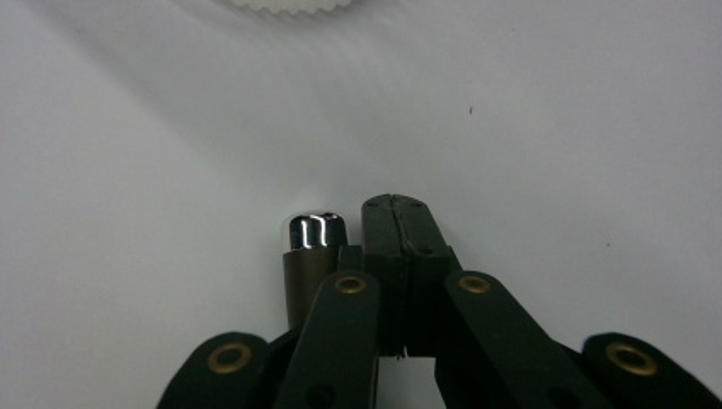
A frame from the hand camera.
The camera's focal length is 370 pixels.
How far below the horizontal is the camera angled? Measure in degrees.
71
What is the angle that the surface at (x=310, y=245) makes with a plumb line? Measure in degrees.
69
